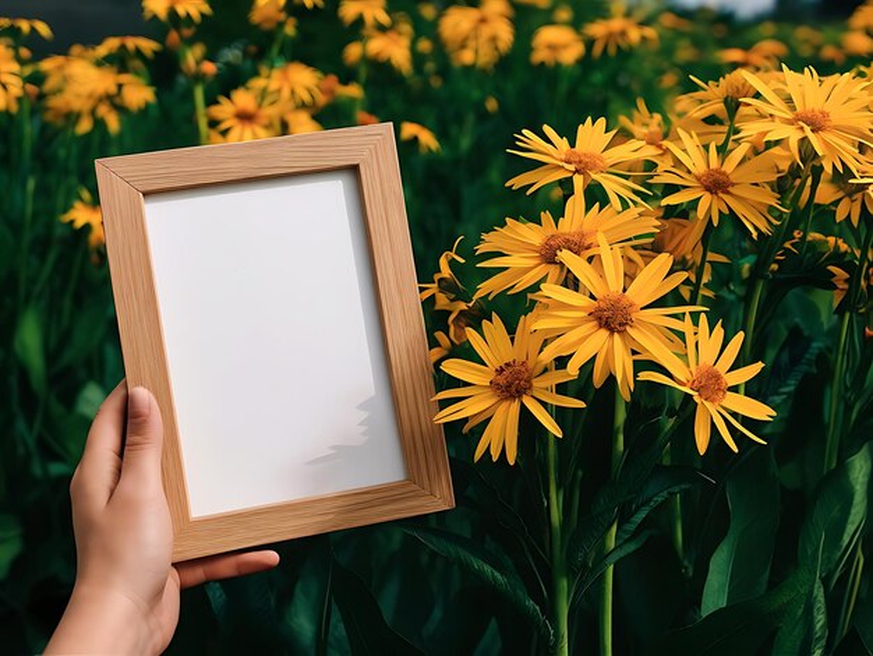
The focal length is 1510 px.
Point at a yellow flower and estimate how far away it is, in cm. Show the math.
Position in the image: (554, 240)
Edges: (480, 265), (650, 217)
Apparent size = sqrt((650 - 480)^2 + (265 - 217)^2) = 177 px
Physical size ≈ 9.0 cm
Depth = focal length * physical size / apparent size = 1510 * 9.0 / 177 = 76.8 cm
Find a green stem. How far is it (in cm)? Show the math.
Position in the image: (836, 398)
Edges: (826, 472), (847, 311)
Apparent size = sqrt((847 - 826)^2 + (472 - 311)^2) = 162 px
Physical size ≈ 9.7 cm
Depth = focal length * physical size / apparent size = 1510 * 9.7 / 162 = 90.4 cm
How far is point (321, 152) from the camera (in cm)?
80.4
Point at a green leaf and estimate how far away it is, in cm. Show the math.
Position in the image: (745, 533)
Edges: (723, 607), (767, 448)
Apparent size = sqrt((767 - 723)^2 + (607 - 448)^2) = 165 px
Physical size ≈ 9.3 cm
Depth = focal length * physical size / apparent size = 1510 * 9.3 / 165 = 85.1 cm
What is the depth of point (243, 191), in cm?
80.7
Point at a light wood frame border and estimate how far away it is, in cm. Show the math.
Position in the image: (392, 311)
Edges: (221, 144), (350, 525)
Apparent size = sqrt((350 - 221)^2 + (525 - 144)^2) = 402 px
Physical size ≈ 21.2 cm
Depth = focal length * physical size / apparent size = 1510 * 21.2 / 402 = 79.6 cm
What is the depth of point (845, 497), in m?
0.86
